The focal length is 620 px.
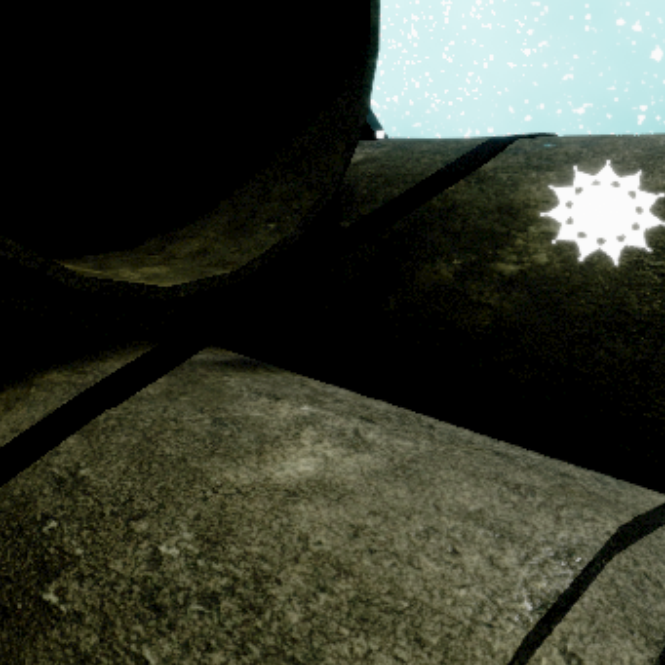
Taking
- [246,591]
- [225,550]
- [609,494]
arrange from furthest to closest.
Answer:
[609,494]
[225,550]
[246,591]

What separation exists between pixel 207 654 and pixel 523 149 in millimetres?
2309

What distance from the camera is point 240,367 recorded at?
6.24 feet

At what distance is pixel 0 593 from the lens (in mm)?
1119

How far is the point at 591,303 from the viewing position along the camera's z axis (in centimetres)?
195

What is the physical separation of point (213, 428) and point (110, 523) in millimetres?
323

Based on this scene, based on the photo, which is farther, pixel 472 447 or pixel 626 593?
pixel 472 447

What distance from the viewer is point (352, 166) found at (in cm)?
299

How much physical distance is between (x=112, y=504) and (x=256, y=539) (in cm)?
35

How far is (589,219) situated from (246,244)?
1.60 meters

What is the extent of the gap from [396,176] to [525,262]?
0.84 metres

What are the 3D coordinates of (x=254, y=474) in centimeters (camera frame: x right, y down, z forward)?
(-15, 28, 120)

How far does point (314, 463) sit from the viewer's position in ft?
4.06

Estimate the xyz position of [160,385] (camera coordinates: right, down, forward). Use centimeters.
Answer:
(-46, 15, 166)

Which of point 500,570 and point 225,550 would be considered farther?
point 225,550

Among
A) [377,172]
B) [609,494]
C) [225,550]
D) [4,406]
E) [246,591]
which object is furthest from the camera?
[377,172]

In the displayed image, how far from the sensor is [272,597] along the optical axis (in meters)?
0.93

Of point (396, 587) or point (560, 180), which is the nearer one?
point (396, 587)

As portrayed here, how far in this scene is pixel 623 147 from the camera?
2.36 metres

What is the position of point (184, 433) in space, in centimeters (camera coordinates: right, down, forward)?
(-34, 23, 138)

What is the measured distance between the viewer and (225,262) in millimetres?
2244

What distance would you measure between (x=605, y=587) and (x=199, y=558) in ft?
2.18

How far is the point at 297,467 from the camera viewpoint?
1225 millimetres
